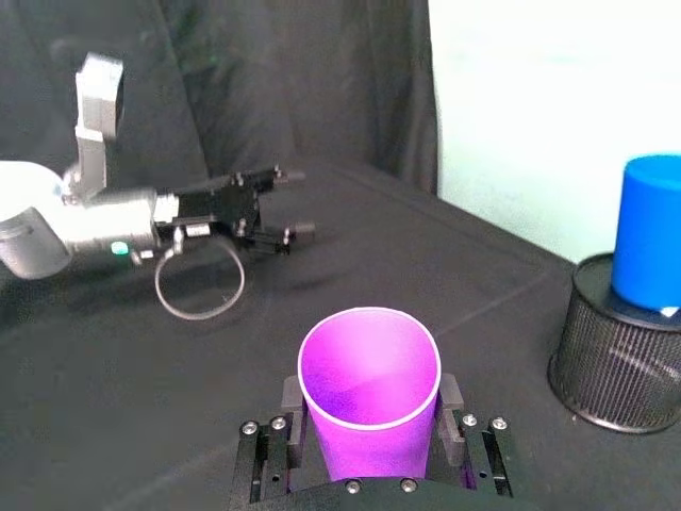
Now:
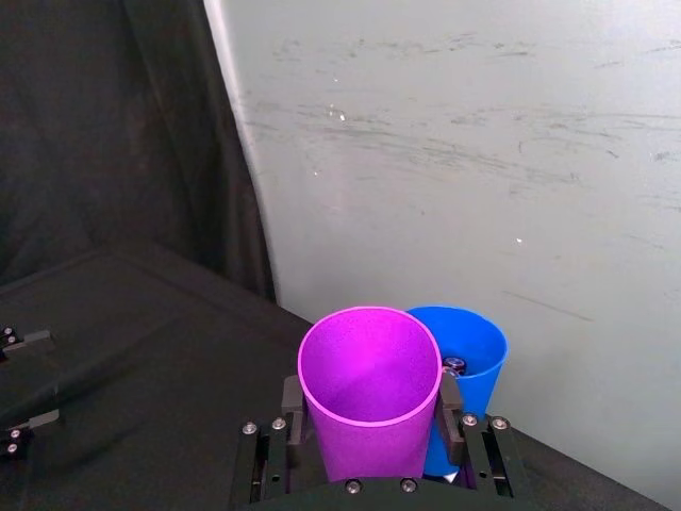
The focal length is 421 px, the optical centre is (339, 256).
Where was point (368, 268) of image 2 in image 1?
[545, 207]
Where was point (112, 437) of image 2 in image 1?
[328, 275]
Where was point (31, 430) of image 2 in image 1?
[297, 234]
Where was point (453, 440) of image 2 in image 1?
on the gripper
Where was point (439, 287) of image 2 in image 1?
hidden
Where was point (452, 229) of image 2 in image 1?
hidden
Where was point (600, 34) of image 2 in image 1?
out of view
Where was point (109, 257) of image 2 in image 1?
[310, 162]
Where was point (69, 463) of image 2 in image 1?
[298, 285]
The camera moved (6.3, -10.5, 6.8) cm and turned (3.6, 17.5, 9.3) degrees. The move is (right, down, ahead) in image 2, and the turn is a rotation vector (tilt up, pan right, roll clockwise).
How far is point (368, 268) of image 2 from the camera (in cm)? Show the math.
Same point in image 1: (545, 207)
Lens distortion: small
With the camera's turn undone = (545, 207) rotated by (-3.6, -17.5, -9.3) degrees = (395, 217)
Disparity in y = 217 − 268 = -51 px
Pixels from centre = 217 − 256 = -39 px
Depth = (focal length × move down − pixels from centre × move ahead) ÷ disparity = (421 × (-10.5) − (-39) × 6.8) ÷ (-51) = (-4420.5 − (-265.2)) ÷ (-51) = -4155.3 ÷ (-51) = 81.5 cm
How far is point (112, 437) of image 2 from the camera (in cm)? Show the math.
Same point in image 1: (328, 275)
Lens distortion: small
With the camera's turn undone = (328, 275) rotated by (-3.6, -17.5, -9.3) degrees = (200, 316)
Disparity in y = 316 − 437 = -121 px
Pixels from centre = 316 − 256 = 60 px
Depth = (focal length × move down − pixels from centre × move ahead) ÷ disparity = (421 × (-10.5) − 60 × 6.8) ÷ (-121) = (-4420.5 − 408) ÷ (-121) = -4828.5 ÷ (-121) = 39.9 cm
